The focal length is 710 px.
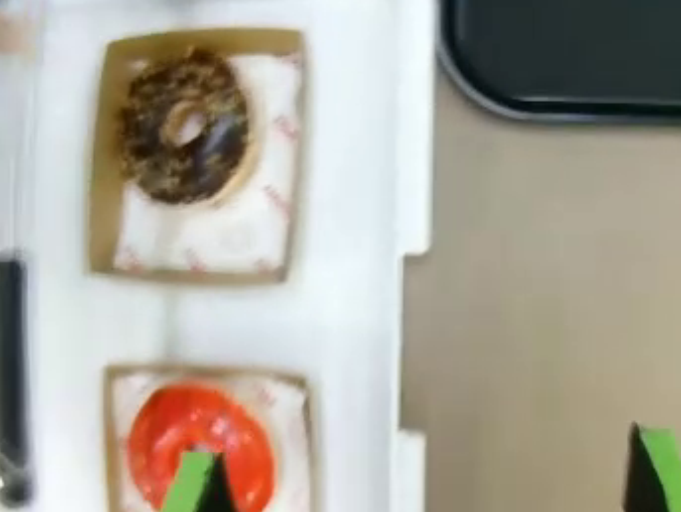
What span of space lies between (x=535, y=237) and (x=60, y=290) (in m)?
0.306

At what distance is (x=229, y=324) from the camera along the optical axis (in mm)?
432

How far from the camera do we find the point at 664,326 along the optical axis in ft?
1.265

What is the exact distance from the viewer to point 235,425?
39.4 cm

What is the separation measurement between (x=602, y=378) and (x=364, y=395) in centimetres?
14.0

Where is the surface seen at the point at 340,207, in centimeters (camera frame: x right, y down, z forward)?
(0.0, -2.9, 42.0)

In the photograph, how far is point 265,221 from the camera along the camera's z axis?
42.7 cm

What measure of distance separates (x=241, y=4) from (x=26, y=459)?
0.999ft

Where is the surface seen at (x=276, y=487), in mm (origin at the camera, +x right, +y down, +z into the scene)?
(-40, 142, 425)

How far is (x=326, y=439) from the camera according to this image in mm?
420

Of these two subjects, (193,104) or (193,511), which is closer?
(193,511)

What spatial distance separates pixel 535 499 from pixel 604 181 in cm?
19.3

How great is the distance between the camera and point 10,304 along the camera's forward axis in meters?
0.239

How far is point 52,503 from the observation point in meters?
0.458

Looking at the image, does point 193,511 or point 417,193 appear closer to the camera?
point 193,511

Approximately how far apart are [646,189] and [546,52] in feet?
0.329

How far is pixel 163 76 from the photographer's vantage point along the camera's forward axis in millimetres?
411

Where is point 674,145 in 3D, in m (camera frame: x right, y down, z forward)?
(0.195, -0.066, 0.387)

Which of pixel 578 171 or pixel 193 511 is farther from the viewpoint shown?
pixel 578 171

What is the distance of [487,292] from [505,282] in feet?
0.039

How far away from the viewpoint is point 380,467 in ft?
1.355
